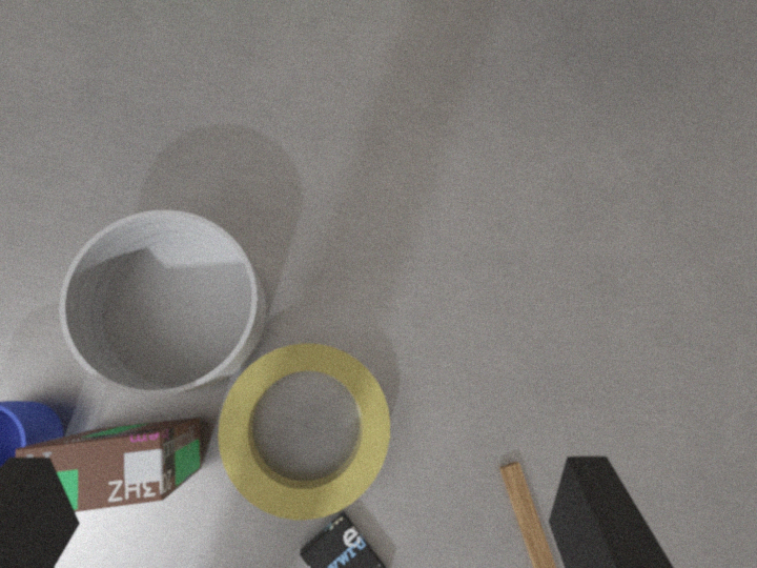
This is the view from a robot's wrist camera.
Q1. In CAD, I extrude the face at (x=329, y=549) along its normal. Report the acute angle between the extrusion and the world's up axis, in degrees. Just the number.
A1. 0

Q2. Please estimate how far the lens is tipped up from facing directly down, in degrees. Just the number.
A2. 13

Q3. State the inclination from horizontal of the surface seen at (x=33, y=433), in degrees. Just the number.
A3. 89

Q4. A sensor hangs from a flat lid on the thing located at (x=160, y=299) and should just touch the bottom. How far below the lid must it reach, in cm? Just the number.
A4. 5.1

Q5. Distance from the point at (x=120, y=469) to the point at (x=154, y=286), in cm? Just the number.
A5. 13.3

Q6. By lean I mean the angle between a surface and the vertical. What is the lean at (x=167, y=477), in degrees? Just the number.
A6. 1

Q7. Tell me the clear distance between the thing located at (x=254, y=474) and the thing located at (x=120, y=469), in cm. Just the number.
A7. 1.6

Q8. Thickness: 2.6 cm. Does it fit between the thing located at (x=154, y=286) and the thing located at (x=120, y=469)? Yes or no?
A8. no

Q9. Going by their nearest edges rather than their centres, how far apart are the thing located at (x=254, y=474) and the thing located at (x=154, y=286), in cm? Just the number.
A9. 0.6

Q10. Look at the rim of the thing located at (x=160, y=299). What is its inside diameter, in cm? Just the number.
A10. 10.6

